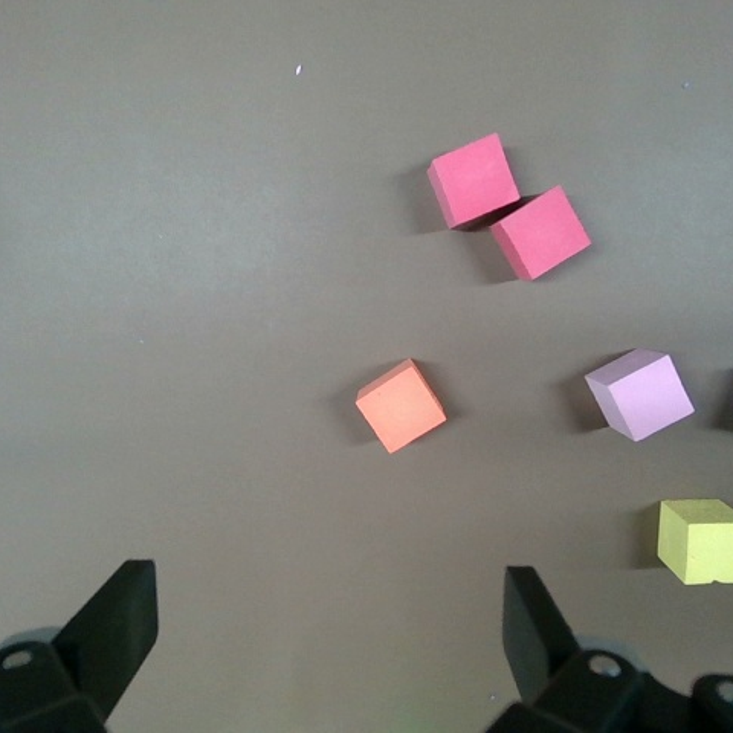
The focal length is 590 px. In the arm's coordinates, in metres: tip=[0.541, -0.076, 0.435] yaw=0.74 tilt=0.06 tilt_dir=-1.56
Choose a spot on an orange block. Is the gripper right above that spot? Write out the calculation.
Orange block: at (399, 403)
Where the gripper would land: (373, 385)
Offset right in the image: about 0.025 m
Offset up in the image: about -0.016 m
Image right, in the arm's axes = (cos(yaw), sin(yaw)) = (cos(0.74), sin(0.74)) = (0.738, 0.674)
Image up, in the arm's axes = (-sin(yaw), cos(yaw)) = (-0.674, 0.738)
Move = offset right * image right + offset up * image up = 0.025 * (0.738, 0.674) + (-0.016) * (-0.674, 0.738) = (0.029, 0.005) m
Goal = tip + move = (0.541, -0.076) + (0.029, 0.005) = (0.570, -0.071) m
Distance to move = sqrt(0.029^2 + 0.005^2) = 0.029 m
Lined up (within 0.02 m)? 0.029 >= 0.02, so no
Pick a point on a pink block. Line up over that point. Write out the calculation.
Pink block: at (474, 184)
Where the gripper would land: (373, 385)
Offset right in the image: about 0.091 m
Offset up in the image: about 0.177 m
Image right, in the arm's axes = (cos(yaw), sin(yaw)) = (cos(0.74), sin(0.74)) = (0.738, 0.674)
Image up, in the arm's axes = (-sin(yaw), cos(yaw)) = (-0.674, 0.738)
Move = offset right * image right + offset up * image up = 0.091 * (0.738, 0.674) + 0.177 * (-0.674, 0.738) = (-0.052, 0.192) m
Goal = tip + move = (0.541, -0.076) + (-0.052, 0.192) = (0.489, 0.116) m
Distance to move = sqrt((-0.052)^2 + 0.192^2) = 0.199 m
Lined up already (within 0.02 m)? 0.199 >= 0.02, so no
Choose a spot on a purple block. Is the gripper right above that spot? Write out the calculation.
Purple block: at (640, 393)
Where the gripper would land: (373, 385)
Offset right in the image: about 0.242 m
Offset up in the image: about -0.008 m
Image right, in the arm's axes = (cos(yaw), sin(yaw)) = (cos(0.74), sin(0.74)) = (0.738, 0.674)
Image up, in the arm's axes = (-sin(yaw), cos(yaw)) = (-0.674, 0.738)
Move = offset right * image right + offset up * image up = 0.242 * (0.738, 0.674) + (-0.008) * (-0.674, 0.738) = (0.184, 0.157) m
Goal = tip + move = (0.541, -0.076) + (0.184, 0.157) = (0.725, 0.081) m
Distance to move = sqrt(0.184^2 + 0.157^2) = 0.242 m
Lined up (within 0.02 m)? 0.242 >= 0.02, so no
